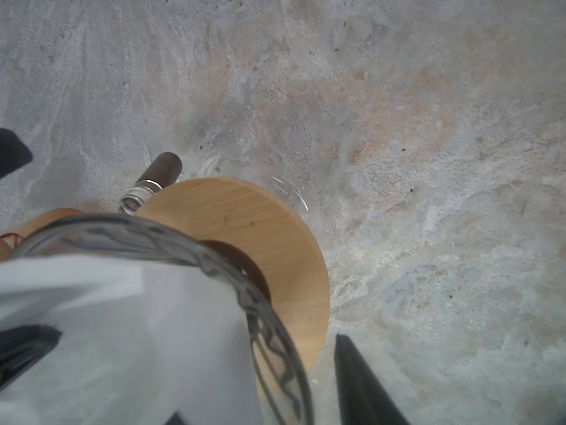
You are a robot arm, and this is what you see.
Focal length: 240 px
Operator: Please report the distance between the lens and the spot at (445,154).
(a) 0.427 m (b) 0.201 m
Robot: (b) 0.201 m
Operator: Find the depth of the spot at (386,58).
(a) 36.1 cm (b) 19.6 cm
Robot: (b) 19.6 cm
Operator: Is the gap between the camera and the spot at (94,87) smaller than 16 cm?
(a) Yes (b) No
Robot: (b) No
